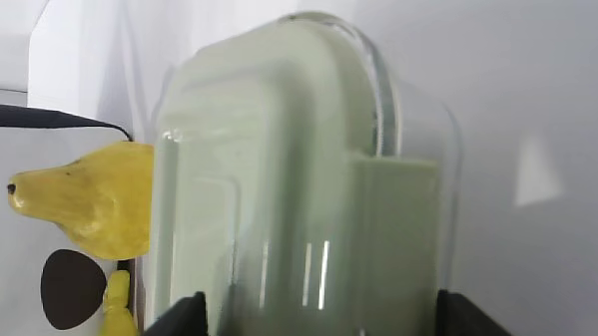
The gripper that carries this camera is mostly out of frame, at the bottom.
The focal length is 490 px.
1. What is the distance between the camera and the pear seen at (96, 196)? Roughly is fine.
26cm
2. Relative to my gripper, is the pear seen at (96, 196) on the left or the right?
left
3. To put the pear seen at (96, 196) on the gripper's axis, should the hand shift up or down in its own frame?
down
